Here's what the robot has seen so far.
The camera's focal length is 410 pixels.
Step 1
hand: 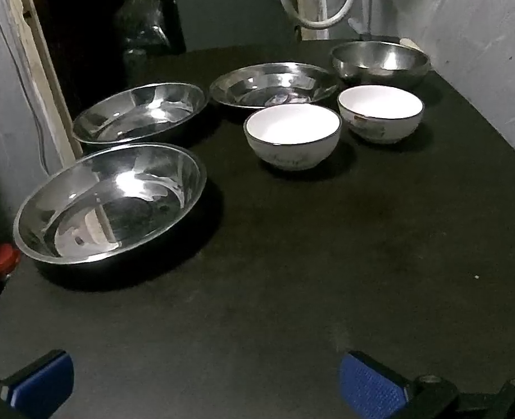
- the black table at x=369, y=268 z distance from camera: 277 mm
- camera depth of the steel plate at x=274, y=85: 538 mm
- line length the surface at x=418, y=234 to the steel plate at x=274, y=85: 315 mm
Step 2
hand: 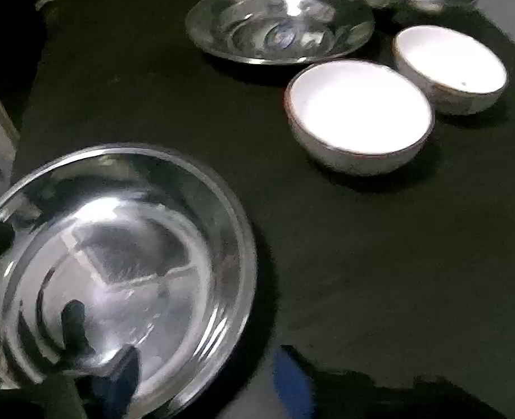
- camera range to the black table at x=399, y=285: 208 mm
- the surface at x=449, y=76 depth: 301 mm
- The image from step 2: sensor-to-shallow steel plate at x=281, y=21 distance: 359 mm
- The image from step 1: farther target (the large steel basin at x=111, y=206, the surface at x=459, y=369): the large steel basin at x=111, y=206
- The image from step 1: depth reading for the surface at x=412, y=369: 210 mm
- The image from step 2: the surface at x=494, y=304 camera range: 198 mm
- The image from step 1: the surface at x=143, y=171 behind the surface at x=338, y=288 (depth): 117 mm
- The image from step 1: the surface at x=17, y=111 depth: 1026 mm
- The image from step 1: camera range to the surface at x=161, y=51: 1846 mm
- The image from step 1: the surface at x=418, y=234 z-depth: 299 mm
